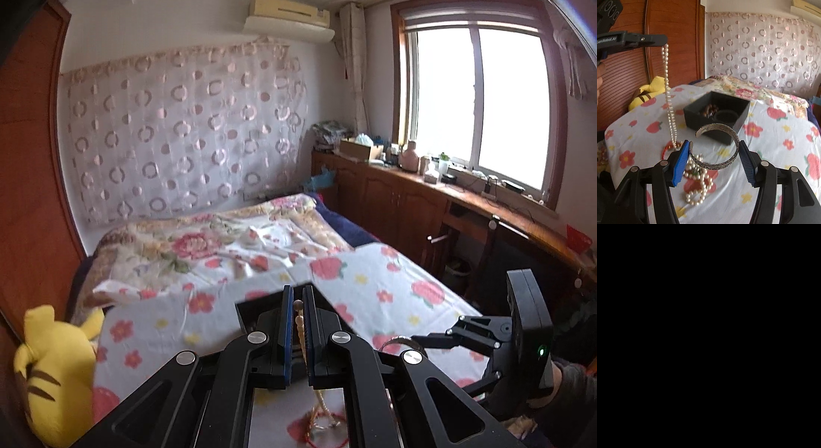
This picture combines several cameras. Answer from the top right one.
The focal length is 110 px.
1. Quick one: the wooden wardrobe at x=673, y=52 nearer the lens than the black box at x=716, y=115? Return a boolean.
False
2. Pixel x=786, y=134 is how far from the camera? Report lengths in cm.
About 23.0 centimeters from the camera.
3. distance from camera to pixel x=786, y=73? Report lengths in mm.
About 1464 millimeters.
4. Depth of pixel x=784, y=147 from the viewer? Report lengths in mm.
It's 198 millimeters away.
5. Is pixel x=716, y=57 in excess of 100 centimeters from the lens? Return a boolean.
True
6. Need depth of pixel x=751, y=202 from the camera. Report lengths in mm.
Around 113 millimeters.
